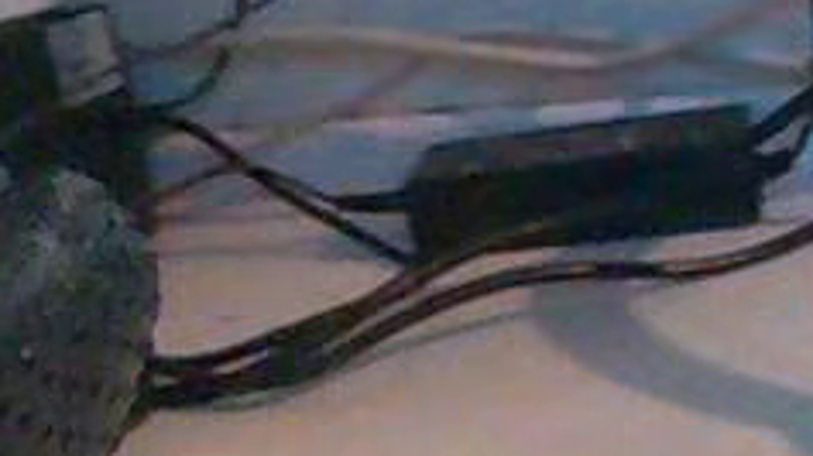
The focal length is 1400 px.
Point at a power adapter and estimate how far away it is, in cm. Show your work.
Position in the image: (684, 169)
Edges: (399, 206), (764, 162)
Size in the image = sqrt((764 - 399)**2 + (206 - 162)**2) = 368 px
Actual size ~ 13.2 cm
Distance = focal length * actual size / size in the image = 1400 * 13.2 / 368 = 50.2 cm
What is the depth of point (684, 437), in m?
0.360
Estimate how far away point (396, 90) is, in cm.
57.1
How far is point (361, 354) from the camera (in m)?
0.443
